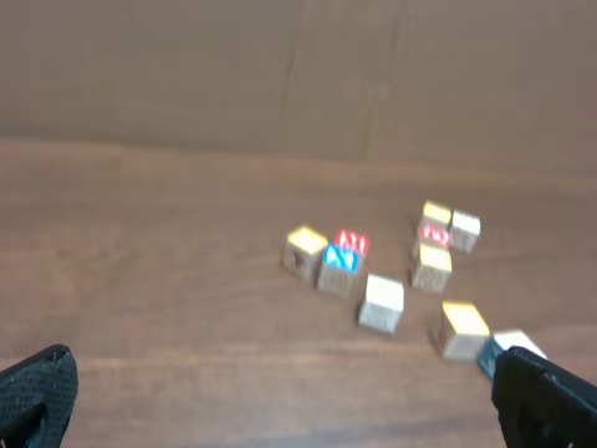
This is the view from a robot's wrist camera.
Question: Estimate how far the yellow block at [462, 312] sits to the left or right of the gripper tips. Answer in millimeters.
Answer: Taken left-right from the claw, the yellow block at [462, 312] is located 149 millimeters right.

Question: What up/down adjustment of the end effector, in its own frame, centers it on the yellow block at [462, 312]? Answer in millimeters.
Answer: In the gripper's frame, the vertical correction needed to align with the yellow block at [462, 312] is 138 millimeters down.

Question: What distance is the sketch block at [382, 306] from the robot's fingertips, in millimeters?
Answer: The straight-line distance between the gripper tips and the sketch block at [382, 306] is 251 millimeters.

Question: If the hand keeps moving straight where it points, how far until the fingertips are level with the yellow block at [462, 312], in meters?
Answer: The gripper's remaining advance to be level with the yellow block at [462, 312] is 0.194 meters.

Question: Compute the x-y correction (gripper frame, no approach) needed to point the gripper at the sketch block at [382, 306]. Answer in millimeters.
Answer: In the gripper's own frame, pointing the fingers straight at the sketch block at [382, 306] calls for a shift of 84 millimeters right and 133 millimeters down.

